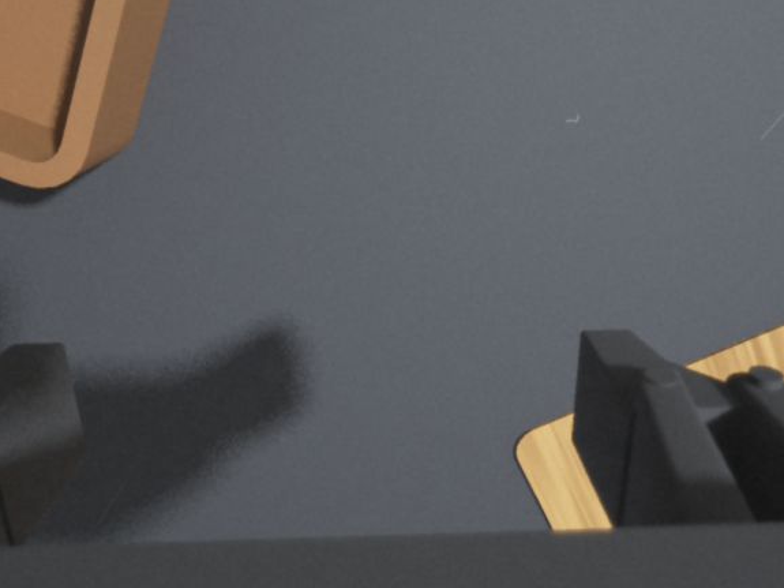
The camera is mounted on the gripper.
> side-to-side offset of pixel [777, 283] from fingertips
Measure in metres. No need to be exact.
right 0.16
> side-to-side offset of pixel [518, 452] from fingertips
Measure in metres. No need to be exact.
right 0.06
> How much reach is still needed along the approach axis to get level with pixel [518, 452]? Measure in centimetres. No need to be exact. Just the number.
12
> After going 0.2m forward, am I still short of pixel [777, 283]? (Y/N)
N
